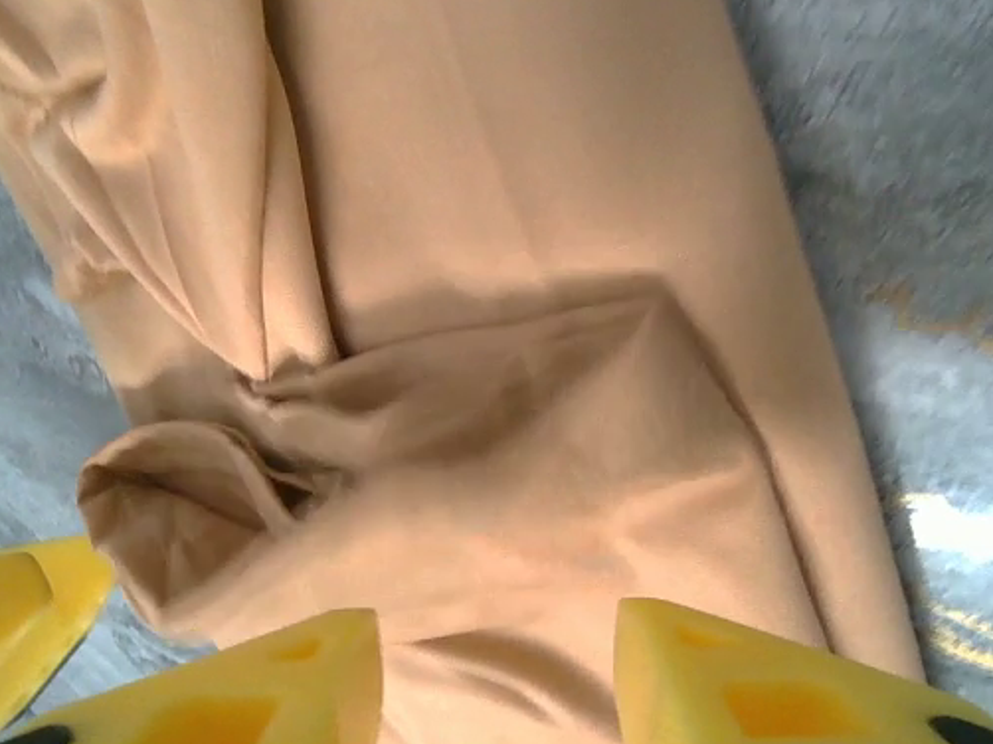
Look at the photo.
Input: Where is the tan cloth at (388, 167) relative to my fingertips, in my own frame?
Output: Left: 1.7 cm, up: 4.5 cm, forward: 5.4 cm
